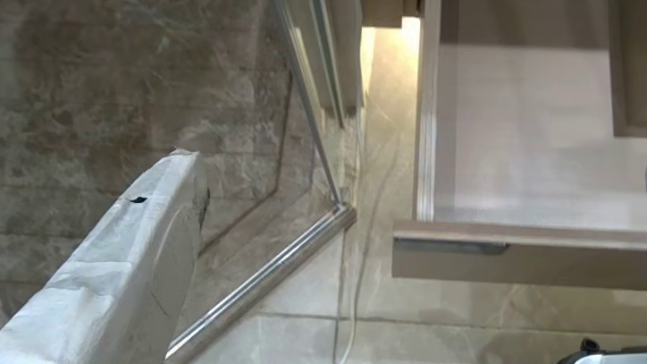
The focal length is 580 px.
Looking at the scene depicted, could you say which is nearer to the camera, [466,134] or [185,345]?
[466,134]

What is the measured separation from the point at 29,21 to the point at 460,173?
752 mm

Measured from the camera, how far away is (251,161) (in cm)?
88.1

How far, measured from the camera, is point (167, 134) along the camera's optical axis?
90.0 cm

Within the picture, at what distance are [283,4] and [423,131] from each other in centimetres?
19.3

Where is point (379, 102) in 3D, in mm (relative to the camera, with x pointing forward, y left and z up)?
(917, -89, 127)

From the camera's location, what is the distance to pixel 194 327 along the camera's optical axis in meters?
0.791

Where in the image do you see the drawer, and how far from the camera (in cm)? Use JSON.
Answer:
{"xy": [518, 131], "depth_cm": 64.3}

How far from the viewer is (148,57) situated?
37.23 inches

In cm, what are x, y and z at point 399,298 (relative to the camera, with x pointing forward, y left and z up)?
(82.0, -10.9, -16.5)

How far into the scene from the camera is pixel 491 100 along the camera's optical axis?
2.155 feet

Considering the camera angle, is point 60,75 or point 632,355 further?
point 60,75

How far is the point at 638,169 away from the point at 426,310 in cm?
34.4

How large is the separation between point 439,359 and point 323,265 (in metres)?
0.209

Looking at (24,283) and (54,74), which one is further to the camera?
(54,74)

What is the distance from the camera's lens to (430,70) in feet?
1.842

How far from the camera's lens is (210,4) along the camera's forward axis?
0.971m

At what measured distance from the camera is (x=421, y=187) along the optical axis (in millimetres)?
524
